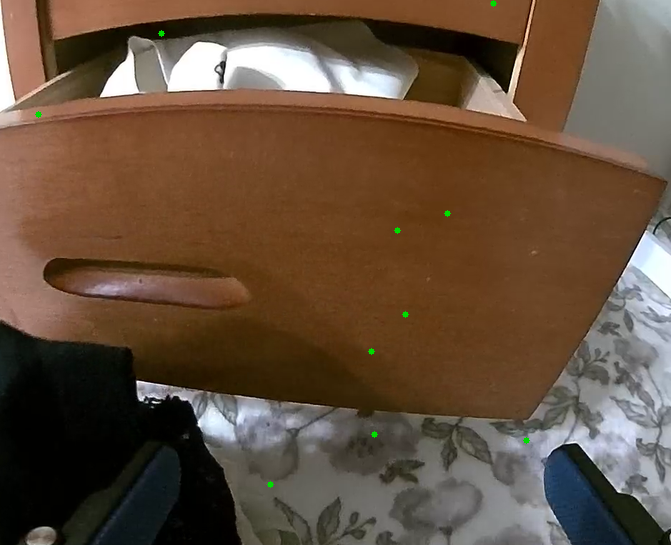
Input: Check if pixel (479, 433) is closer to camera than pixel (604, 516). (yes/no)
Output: no
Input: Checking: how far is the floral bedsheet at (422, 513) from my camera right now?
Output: 27.3 centimetres
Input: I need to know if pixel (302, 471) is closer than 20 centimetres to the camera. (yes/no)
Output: no
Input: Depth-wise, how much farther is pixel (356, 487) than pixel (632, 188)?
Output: 17.0 centimetres
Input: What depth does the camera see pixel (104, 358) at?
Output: 16.2 centimetres
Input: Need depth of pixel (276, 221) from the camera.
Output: 14.2 centimetres
